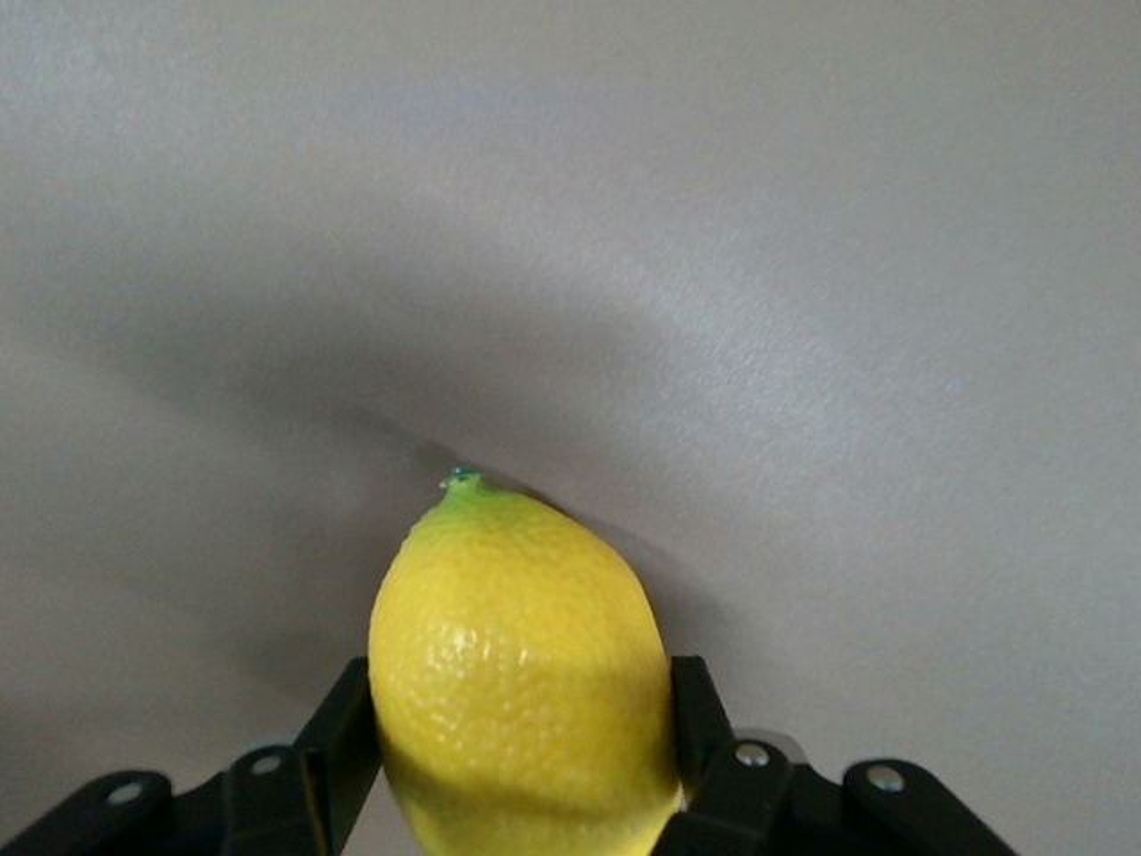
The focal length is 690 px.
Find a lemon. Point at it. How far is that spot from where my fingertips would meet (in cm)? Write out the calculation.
Where the fingertips would meet: at (529, 682), depth: about 16.4 cm
Lemon: at (521, 664), depth: about 12.3 cm
Ahead = object depth - fingertip depth = 12.3 - 16.4 = -4.1 cm
Right of the fingertips: about 0.1 cm
Down from the fingertips: about -1.8 cm
Straight-line distance = sqrt(ahead^2 + right^2 + down^2) = sqrt((-4.1)^2 + 0.1^2 + (-1.8)^2) = 4.5 cm
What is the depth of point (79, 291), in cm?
16.2
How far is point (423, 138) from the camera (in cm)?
16.0
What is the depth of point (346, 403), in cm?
16.6
